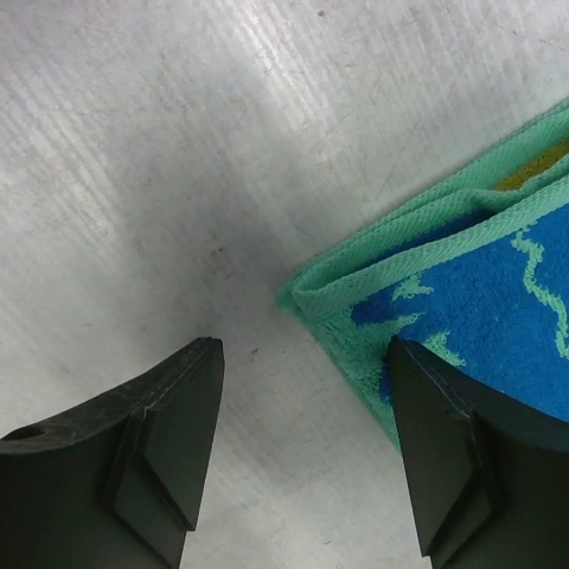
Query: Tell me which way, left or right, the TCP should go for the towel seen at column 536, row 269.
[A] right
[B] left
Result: A
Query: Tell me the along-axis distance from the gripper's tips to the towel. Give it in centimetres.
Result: 1.9 cm
